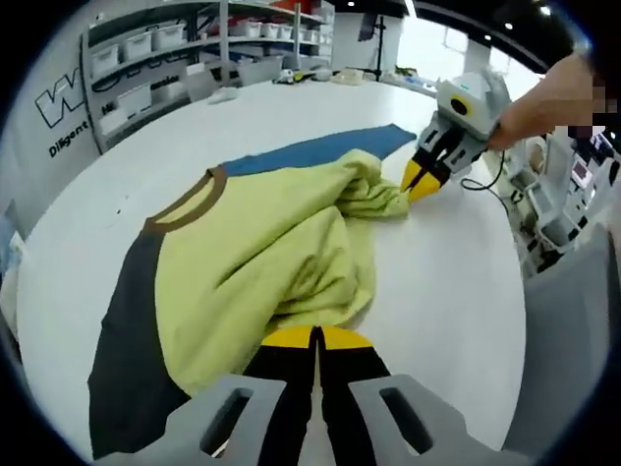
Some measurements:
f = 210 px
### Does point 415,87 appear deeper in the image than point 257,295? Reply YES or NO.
YES

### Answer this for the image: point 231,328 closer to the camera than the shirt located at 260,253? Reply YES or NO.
YES

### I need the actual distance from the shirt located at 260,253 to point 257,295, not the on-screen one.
~3.5 cm

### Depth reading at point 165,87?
~130.3 cm

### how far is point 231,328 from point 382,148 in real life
~38.4 cm

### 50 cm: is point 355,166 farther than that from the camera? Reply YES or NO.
NO

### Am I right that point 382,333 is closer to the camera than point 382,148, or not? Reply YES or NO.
YES

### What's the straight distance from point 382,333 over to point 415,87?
~313.6 cm

